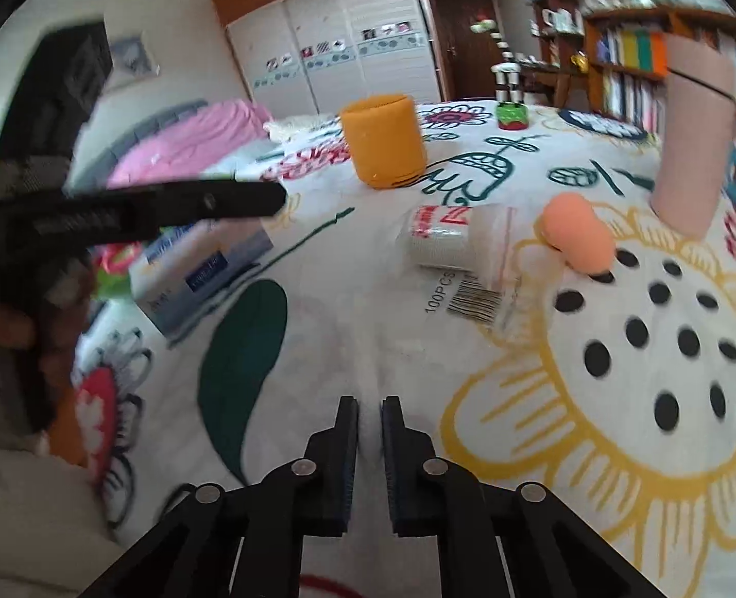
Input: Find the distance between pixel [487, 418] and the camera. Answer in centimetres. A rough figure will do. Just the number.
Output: 12
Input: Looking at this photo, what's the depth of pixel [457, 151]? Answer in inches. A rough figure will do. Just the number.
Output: 13
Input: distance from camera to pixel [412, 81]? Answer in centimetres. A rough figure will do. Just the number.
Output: 284
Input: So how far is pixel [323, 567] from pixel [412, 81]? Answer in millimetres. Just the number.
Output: 3745
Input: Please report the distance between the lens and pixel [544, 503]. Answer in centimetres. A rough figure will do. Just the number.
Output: 6
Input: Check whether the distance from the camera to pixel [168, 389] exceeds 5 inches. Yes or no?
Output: Yes.
